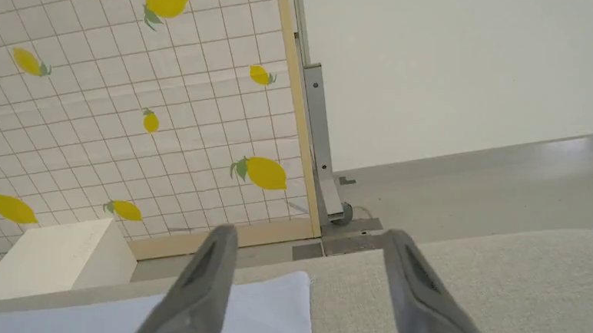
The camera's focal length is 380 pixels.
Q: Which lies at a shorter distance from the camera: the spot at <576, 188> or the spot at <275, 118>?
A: the spot at <275, 118>
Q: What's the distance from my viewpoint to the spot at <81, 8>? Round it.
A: approximately 67 centimetres
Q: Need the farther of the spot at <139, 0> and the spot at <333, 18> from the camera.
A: the spot at <333, 18>
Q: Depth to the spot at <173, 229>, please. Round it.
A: approximately 91 centimetres
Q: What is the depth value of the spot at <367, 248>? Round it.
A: approximately 87 centimetres
